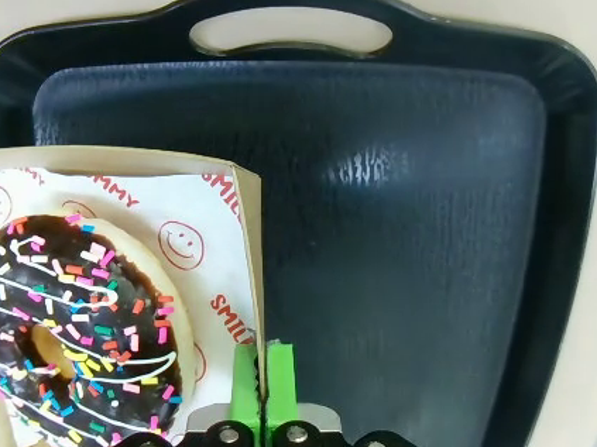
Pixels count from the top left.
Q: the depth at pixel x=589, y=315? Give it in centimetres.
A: The camera is 27 centimetres from pixel x=589, y=315.
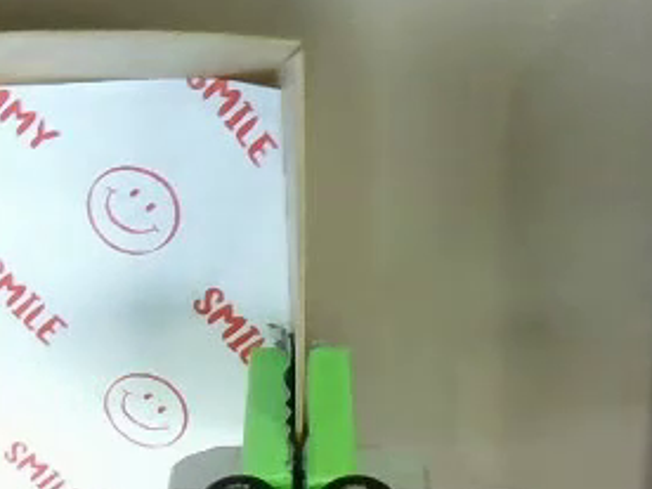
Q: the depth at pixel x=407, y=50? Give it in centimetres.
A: The camera is 14 centimetres from pixel x=407, y=50.
